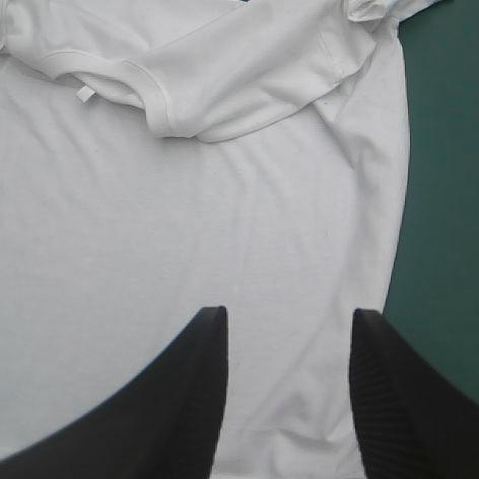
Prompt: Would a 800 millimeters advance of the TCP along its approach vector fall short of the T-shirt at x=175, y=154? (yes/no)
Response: no

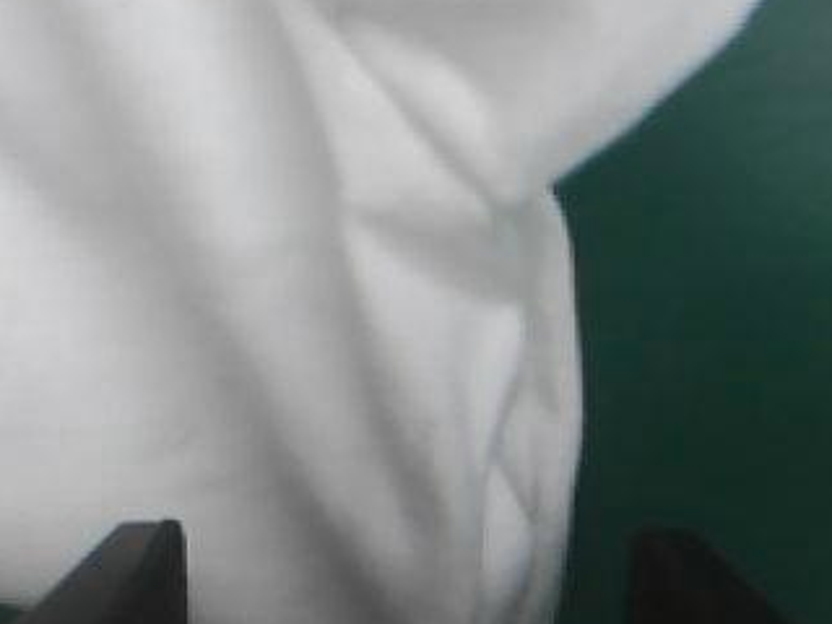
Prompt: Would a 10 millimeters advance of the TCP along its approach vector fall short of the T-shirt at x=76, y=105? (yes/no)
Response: yes

